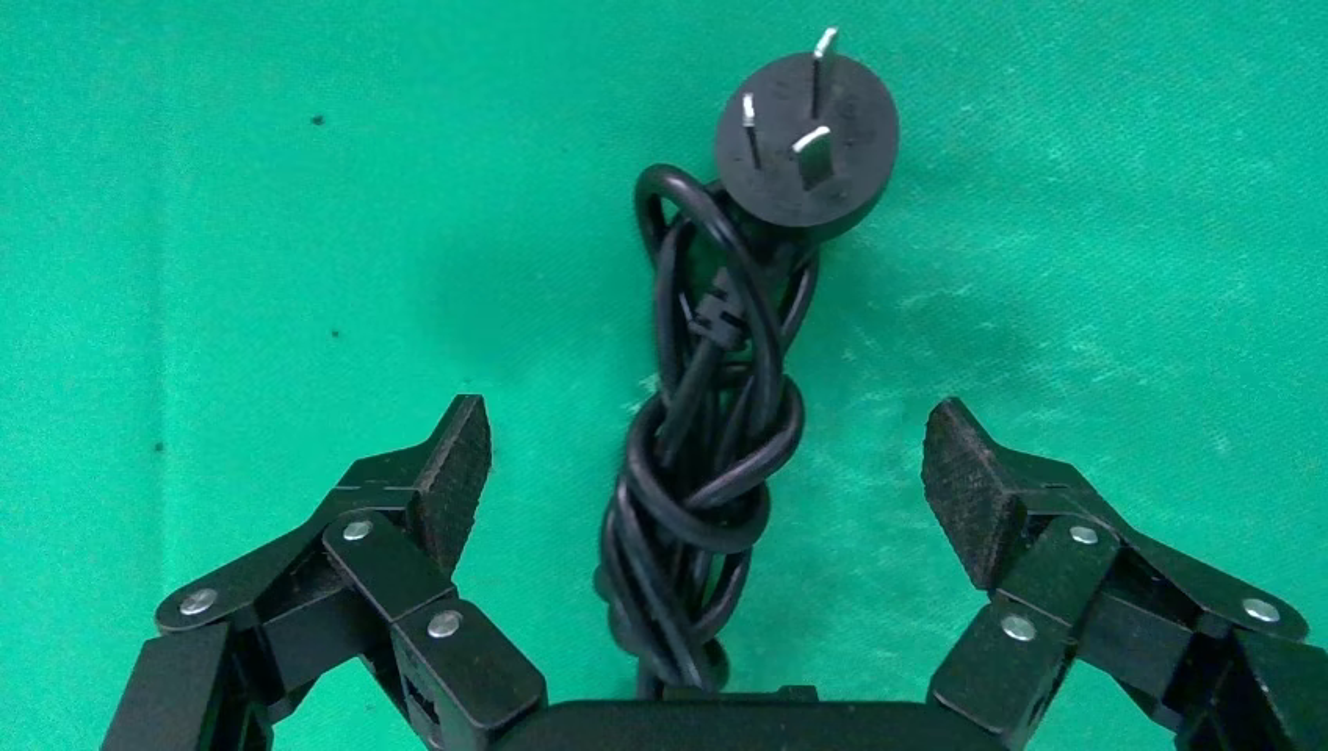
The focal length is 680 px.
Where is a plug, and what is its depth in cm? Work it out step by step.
Location: (808, 121)
Edges: (737, 205), (882, 83)
Apparent span = √((882 - 737)² + (205 - 83)²) = 189 px
Real span ≈ 3.7 cm
Distance from the camera = focal length × real span / apparent span = 680 × 3.7 / 189 = 13.3 cm
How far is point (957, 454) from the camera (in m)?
0.14
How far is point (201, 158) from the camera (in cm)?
18.5
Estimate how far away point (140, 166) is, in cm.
18.8
